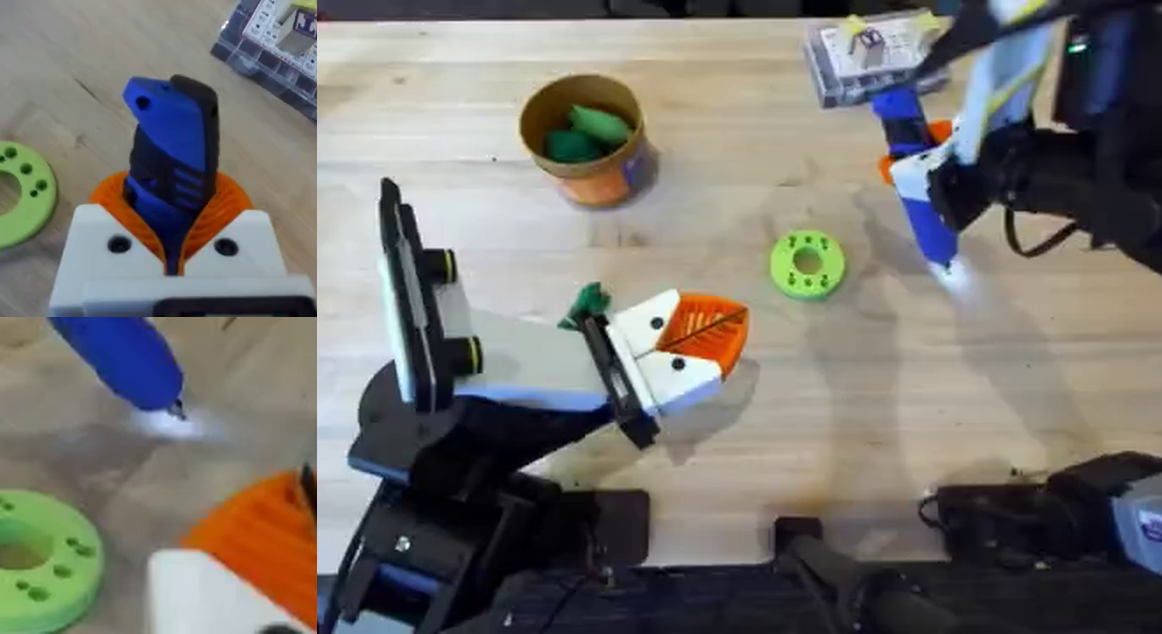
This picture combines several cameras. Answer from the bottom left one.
the green disc at <9, 559>-the surface at <287, 332> closer to camera = The green disc at <9, 559>
the surface at <266, 320> depth beyond the surface at <56, 545> = 30.9 cm
far object the screwdriver at <120, 346> vs the surface at <189, 448> = The surface at <189, 448>
camera range gap the surface at <82, 440> over the surface at <97, 352> = 7.0 cm
the surface at <234, 450> camera distance = 50.9 cm
